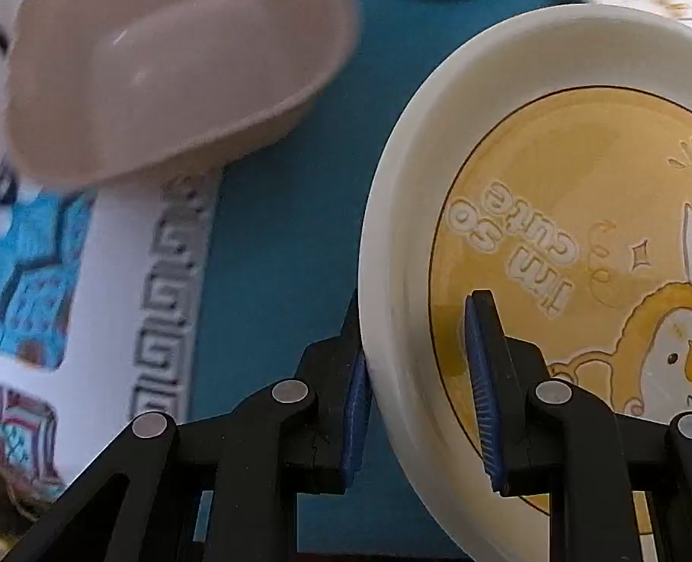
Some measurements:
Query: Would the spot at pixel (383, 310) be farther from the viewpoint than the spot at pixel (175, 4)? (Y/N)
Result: N
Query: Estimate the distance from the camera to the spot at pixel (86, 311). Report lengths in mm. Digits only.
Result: 166
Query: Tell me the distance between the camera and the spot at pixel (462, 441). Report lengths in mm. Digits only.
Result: 115
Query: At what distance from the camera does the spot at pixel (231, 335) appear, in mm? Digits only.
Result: 166
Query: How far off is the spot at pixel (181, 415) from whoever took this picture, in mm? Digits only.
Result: 158
